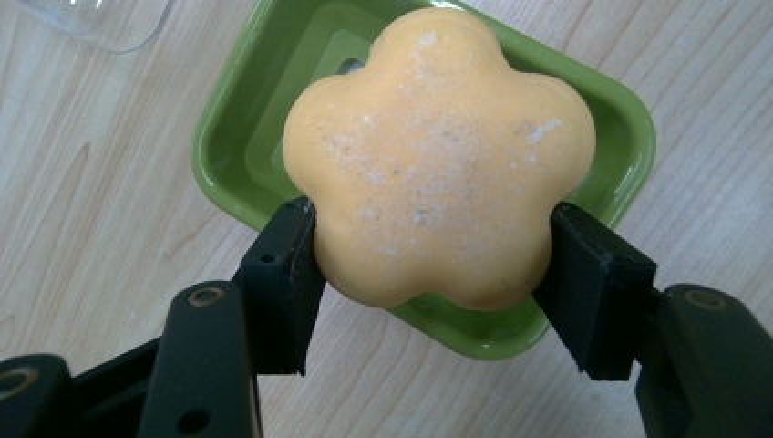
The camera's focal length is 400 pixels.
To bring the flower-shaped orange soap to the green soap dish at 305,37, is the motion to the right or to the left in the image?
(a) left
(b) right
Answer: a
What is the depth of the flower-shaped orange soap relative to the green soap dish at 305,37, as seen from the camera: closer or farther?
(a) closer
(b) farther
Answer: a
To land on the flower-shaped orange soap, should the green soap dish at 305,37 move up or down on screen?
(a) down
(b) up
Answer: a
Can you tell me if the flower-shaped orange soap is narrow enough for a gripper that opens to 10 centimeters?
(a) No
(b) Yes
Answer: b
